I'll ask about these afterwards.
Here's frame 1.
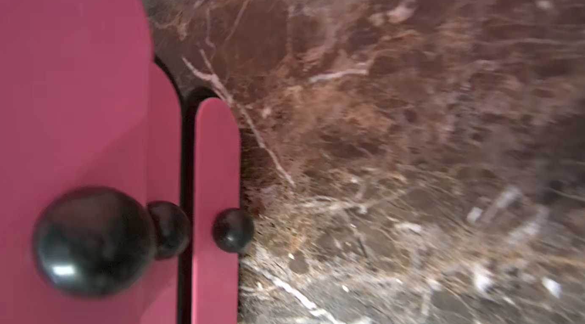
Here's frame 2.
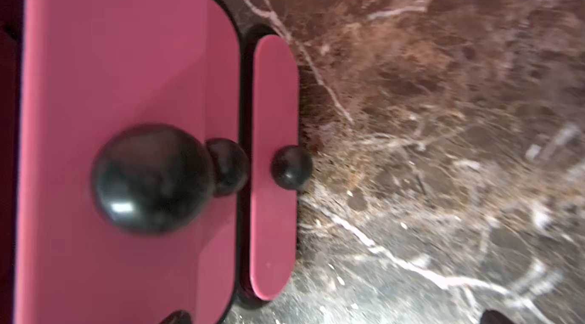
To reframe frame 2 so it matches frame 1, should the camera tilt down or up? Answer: up
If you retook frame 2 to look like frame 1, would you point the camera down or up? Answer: up
